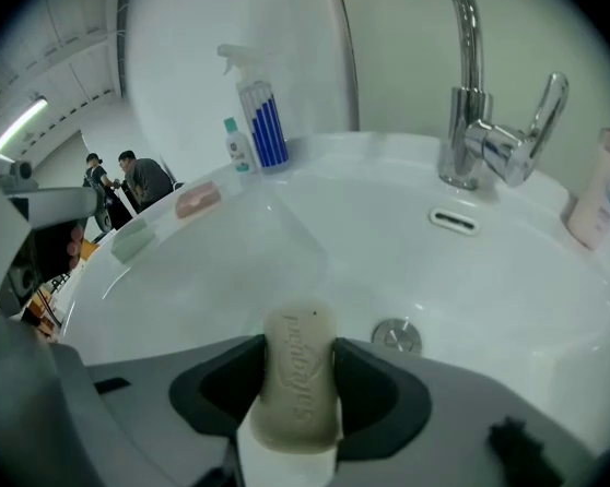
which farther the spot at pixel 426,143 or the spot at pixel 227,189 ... the spot at pixel 227,189
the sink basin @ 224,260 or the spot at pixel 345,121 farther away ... the spot at pixel 345,121
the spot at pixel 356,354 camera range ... 6.6 centimeters
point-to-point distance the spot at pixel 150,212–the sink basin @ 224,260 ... 22.9 centimeters
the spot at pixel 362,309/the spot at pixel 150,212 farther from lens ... the spot at pixel 150,212
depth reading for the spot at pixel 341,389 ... 7.0 centimeters
